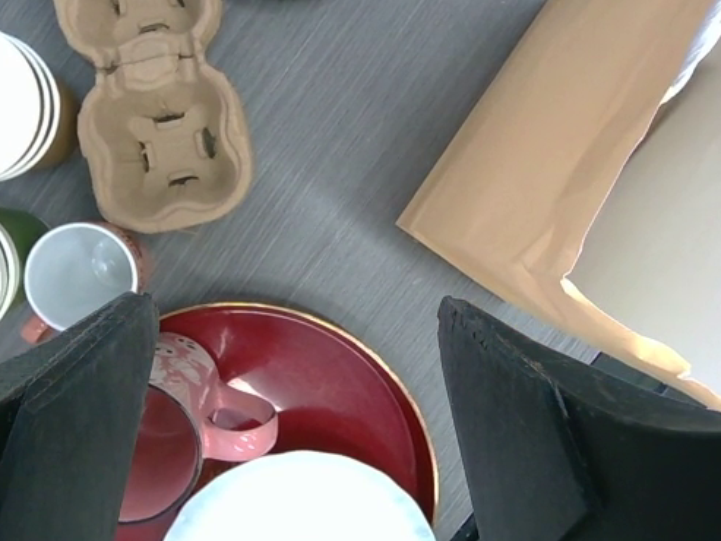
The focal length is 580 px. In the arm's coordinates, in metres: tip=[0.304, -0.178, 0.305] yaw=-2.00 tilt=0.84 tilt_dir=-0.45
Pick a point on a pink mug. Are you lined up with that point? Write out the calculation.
Pink mug: at (198, 420)
Going straight down, the gripper lands at: (289, 242)
Offset right in the picture ≈ -0.052 m
Offset up in the picture ≈ -0.094 m
Picture right, in the arm's axes = (cos(yaw), sin(yaw)) = (cos(-2.00), sin(-2.00)) = (-0.416, -0.909)
Picture up, in the arm's axes = (-sin(yaw), cos(yaw)) = (0.909, -0.416)
Move = offset right * picture right + offset up * picture up = -0.052 * (-0.416, -0.909) + (-0.094) * (0.909, -0.416) = (-0.064, 0.086) m
Goal = tip + move = (0.304, -0.178) + (-0.064, 0.086) = (0.240, -0.092) m
Distance to move = sqrt((-0.064)^2 + 0.086^2) = 0.107 m
Lined up (within 0.02 m)? 0.107 >= 0.02, so no
